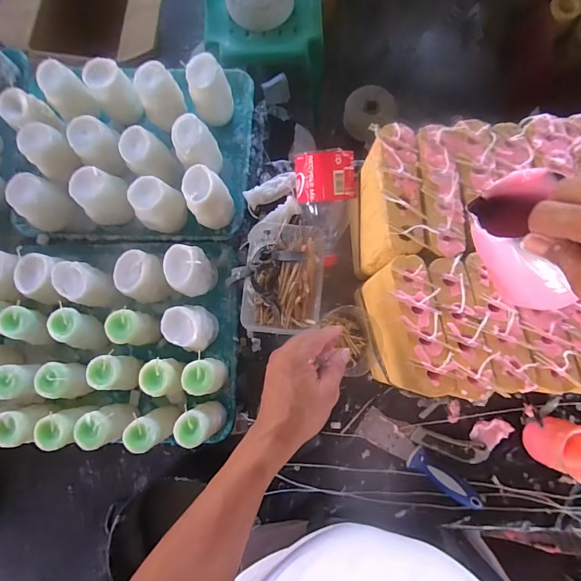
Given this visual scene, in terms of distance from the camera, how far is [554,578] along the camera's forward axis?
0.98 m

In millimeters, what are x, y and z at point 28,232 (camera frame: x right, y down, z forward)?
(-491, -108, 702)

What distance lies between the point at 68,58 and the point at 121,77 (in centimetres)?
87.6

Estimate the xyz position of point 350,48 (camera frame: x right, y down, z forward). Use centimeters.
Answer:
(23.9, -97.1, 150.3)

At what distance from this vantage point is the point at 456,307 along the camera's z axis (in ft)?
1.42

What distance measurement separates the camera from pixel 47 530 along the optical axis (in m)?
1.33

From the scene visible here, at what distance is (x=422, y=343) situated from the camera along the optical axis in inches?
16.86

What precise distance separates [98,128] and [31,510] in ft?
4.55

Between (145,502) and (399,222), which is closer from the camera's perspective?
(399,222)

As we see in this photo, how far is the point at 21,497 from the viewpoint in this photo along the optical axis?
1309mm

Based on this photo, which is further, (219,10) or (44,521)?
(44,521)

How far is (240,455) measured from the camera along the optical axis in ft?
1.26

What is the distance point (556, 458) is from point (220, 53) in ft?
4.29

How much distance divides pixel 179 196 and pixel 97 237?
0.629 feet

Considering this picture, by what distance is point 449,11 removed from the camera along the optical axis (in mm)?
1498

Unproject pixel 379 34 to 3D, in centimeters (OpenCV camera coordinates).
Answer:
(36.2, -103.2, 151.4)

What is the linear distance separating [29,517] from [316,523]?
1.35 meters

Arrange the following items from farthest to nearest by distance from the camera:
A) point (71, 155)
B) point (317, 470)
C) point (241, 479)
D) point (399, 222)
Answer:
point (71, 155), point (317, 470), point (399, 222), point (241, 479)

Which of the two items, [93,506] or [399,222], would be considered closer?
[399,222]

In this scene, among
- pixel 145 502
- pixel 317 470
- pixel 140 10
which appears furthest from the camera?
pixel 140 10

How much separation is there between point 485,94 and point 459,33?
0.26 m

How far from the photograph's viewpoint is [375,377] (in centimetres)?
61.6

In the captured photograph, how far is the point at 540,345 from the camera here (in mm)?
427
